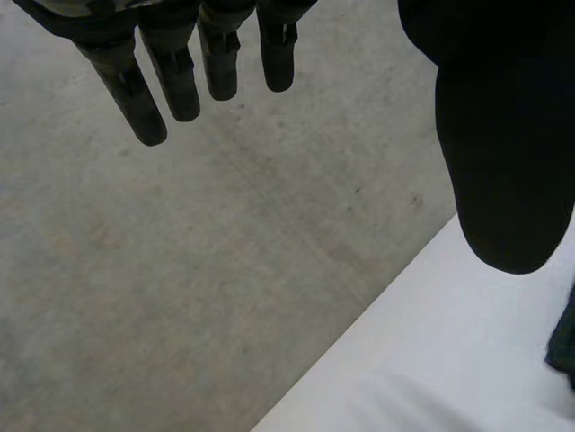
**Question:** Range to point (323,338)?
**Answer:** 24.6 inches

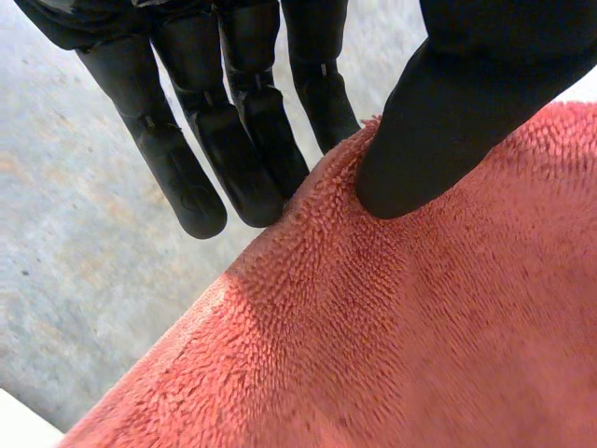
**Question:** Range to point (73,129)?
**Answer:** 20.5 inches

